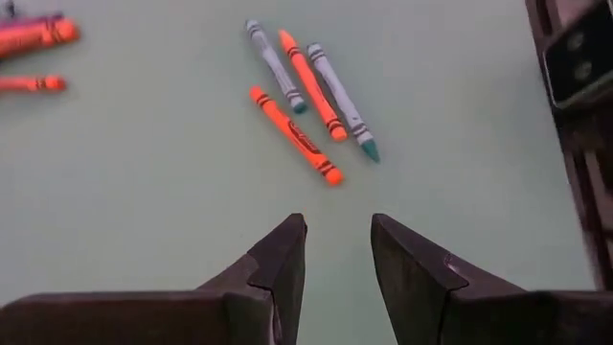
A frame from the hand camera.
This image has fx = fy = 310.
remaining stroke from the jaw tips to the orange crayon at 316,157: 8 centimeters
